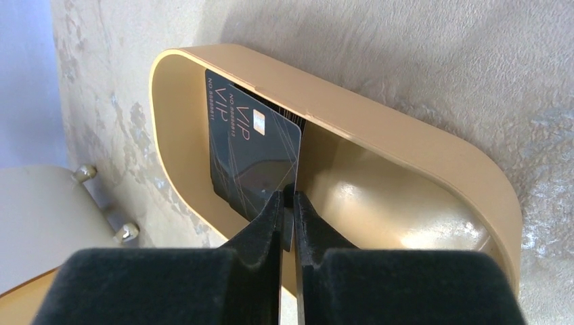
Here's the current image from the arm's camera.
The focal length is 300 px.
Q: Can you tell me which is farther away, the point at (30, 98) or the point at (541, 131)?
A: The point at (30, 98)
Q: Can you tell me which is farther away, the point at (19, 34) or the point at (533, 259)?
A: The point at (19, 34)
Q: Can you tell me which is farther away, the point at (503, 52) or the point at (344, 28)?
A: The point at (344, 28)
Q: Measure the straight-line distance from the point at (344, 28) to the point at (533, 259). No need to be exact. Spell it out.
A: One hundred twenty-one millimetres
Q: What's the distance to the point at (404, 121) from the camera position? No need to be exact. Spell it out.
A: One hundred nine millimetres
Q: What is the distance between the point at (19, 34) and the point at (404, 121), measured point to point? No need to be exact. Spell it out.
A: Four hundred ninety-three millimetres
